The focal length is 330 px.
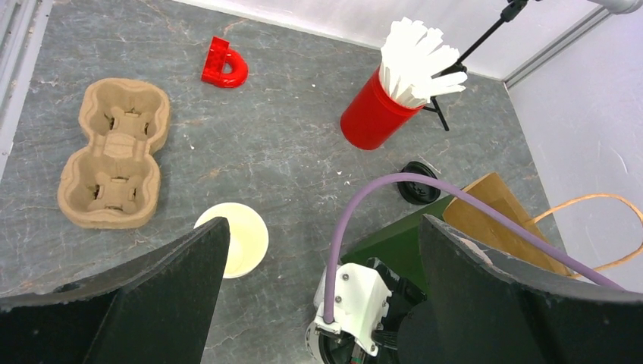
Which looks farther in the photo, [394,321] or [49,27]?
[49,27]

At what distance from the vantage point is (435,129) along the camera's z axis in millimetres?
788

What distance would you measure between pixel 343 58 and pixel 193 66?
13.18 inches

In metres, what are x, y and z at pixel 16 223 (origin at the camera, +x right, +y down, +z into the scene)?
(-0.400, 0.052, 0.418)

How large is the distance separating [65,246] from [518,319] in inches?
20.82

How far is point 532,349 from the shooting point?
0.07m

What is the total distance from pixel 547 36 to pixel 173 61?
92.7cm

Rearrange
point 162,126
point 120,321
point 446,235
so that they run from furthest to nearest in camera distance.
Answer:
point 162,126, point 446,235, point 120,321

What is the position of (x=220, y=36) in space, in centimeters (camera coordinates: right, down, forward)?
(-21.3, -29.4, 65.2)

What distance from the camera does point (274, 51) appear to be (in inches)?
27.16

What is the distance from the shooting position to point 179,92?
0.57m

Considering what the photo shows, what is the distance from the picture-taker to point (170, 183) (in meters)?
0.51

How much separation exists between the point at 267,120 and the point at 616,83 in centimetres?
81.8

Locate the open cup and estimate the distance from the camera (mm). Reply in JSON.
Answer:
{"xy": [239, 240], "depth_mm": 392}

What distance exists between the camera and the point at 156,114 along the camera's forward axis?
1.538 ft

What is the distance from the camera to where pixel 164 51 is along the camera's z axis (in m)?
0.59

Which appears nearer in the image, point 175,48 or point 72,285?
point 72,285

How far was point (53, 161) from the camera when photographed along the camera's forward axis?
460 mm
